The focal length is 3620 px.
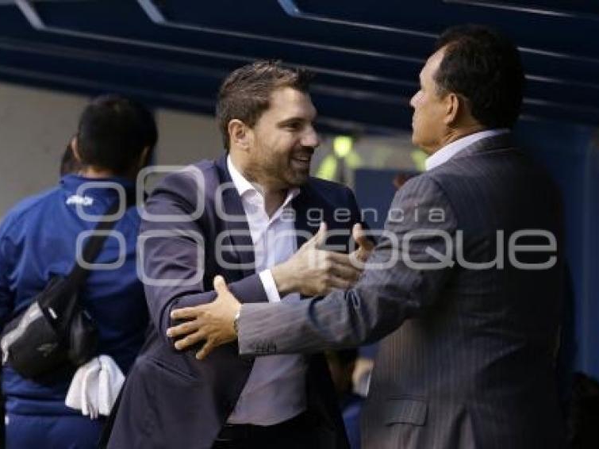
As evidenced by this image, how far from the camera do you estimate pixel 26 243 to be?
11.1 metres

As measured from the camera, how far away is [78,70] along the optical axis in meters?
17.5

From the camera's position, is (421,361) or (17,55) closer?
(421,361)

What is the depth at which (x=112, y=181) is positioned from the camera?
36.7 ft

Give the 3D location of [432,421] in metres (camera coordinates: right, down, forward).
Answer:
(0.30, 0.44, 8.07)

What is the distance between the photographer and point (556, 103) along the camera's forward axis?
1387cm

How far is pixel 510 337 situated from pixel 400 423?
32 centimetres

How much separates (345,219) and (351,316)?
4.91 ft

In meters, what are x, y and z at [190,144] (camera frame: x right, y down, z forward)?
(-0.56, -0.41, 18.52)

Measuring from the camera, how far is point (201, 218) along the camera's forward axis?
29.7ft

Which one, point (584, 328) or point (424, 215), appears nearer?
point (424, 215)

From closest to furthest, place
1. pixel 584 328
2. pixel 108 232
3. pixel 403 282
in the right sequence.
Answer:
pixel 403 282 < pixel 108 232 < pixel 584 328

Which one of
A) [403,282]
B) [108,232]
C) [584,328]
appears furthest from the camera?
[584,328]

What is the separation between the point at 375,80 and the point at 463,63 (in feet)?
20.6

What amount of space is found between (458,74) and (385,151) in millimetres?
10878

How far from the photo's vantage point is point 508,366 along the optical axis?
8.07m

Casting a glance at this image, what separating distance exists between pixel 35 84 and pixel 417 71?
5016 mm

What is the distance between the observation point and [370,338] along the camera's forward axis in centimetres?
800

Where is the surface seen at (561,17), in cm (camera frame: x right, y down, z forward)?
(75, -60, 1041)

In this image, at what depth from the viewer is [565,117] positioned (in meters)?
14.8

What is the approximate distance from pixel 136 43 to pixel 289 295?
604 cm

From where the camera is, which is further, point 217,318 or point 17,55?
point 17,55

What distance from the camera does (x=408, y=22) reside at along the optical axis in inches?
454
